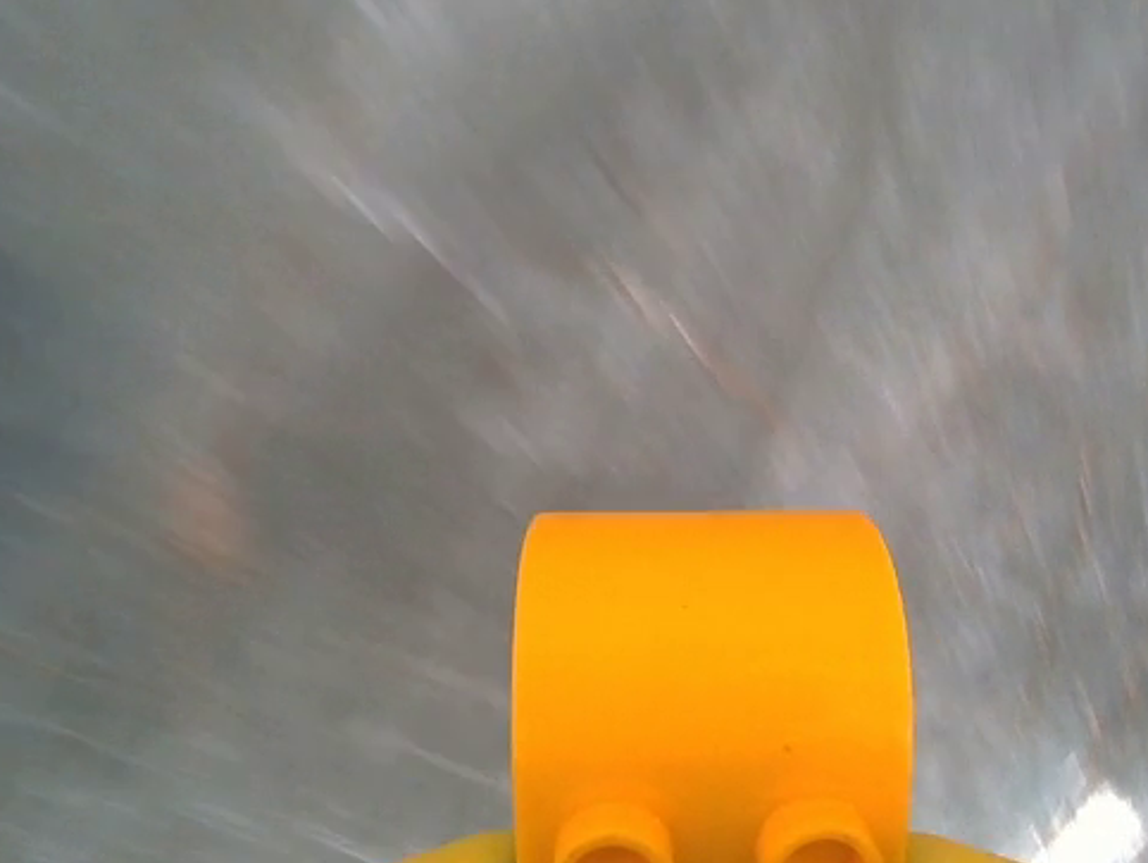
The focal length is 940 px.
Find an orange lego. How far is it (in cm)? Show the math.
Pixel: (715, 697)
Opposite edges: (515, 806), (908, 806)
Span in the image = 908 − 515 = 393 px
Physical span ≈ 3.2 cm
Depth = focal length × physical span ÷ span in the image = 940 × 3.2 ÷ 393 = 7.7 cm
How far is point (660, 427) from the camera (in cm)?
16.5
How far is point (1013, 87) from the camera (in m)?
0.166
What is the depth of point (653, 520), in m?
0.090
